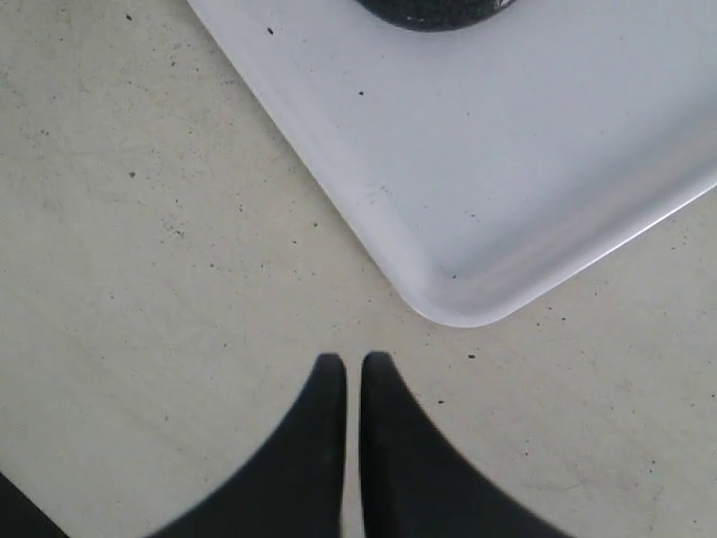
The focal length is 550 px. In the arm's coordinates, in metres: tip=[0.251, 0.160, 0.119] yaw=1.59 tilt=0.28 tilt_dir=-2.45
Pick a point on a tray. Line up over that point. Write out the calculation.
Tray: pixel (494, 154)
Where the gripper would land: (399, 282)
Error right in the image ≈ 0.037 m
Error up in the image ≈ 0.055 m
Image right, in the arm's axes = (cos(yaw), sin(yaw)) = (cos(1.59), sin(1.59)) = (-0.019, 1.000)
Image up, in the arm's axes = (-sin(yaw), cos(yaw)) = (-1.000, -0.019)
Move = error right × image right + error up × image up = 0.037 × (-0.019, 1.000) + 0.055 × (-1.000, -0.019) = (-0.056, 0.036) m
New position = tip + move = (0.251, 0.160) + (-0.056, 0.036) = (0.195, 0.196) m
Distance to move = √((-0.056)² + 0.036²) = 0.067 m
Already lined up (within 0.02 m)? 0.067 ≥ 0.02, so no
